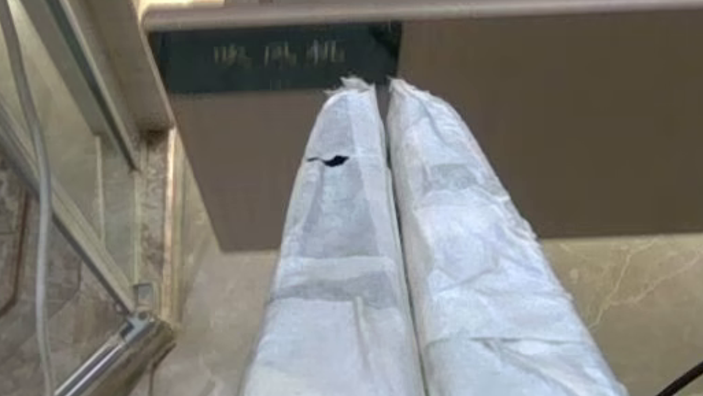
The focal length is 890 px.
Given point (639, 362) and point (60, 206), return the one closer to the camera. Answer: point (60, 206)
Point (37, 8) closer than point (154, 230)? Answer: yes
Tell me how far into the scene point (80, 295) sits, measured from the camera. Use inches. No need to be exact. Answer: approx. 26 inches
